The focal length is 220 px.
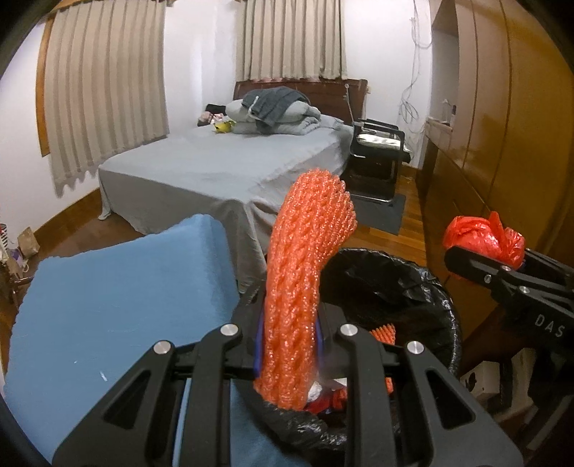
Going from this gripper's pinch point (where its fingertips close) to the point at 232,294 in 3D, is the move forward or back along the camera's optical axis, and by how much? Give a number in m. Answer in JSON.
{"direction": "forward", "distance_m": 0.261}

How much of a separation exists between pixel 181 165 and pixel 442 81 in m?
2.531

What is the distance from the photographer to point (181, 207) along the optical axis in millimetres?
914

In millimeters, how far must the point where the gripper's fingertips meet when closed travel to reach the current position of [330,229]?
46

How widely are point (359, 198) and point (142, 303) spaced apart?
5.616 feet

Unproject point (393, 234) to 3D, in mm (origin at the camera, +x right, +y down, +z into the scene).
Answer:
(701, -9, 1365)

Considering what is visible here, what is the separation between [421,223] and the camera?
149.1cm

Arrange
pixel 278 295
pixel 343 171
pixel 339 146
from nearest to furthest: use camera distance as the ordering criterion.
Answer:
pixel 278 295, pixel 339 146, pixel 343 171

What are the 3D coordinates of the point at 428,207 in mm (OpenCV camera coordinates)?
(1064, -209, 1430)

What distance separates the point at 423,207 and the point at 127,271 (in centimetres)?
195.0

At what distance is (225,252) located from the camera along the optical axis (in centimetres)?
50.2

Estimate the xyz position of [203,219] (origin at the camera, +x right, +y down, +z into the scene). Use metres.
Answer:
(-0.214, -0.039, 0.528)

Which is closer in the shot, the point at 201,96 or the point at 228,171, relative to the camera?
the point at 228,171

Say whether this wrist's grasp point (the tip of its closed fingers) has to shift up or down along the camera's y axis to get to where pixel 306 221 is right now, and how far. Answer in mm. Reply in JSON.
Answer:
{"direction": "up", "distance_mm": 41}

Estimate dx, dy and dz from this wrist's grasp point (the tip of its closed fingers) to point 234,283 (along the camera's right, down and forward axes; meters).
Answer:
(-0.112, 0.064, 0.304)

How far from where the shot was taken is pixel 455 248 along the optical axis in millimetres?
113

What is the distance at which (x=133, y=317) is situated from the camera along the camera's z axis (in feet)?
0.898

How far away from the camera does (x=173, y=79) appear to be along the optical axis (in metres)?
2.063

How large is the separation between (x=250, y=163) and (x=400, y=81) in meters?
2.092

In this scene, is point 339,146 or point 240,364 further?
point 339,146

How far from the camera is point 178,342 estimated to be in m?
0.252

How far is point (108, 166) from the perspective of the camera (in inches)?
50.03

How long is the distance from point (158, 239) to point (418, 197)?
7.074ft

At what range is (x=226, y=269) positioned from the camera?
17.31 inches

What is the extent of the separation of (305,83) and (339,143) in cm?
118.3

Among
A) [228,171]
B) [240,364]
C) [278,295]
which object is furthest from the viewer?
[228,171]

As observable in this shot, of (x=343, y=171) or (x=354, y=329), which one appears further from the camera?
(x=343, y=171)
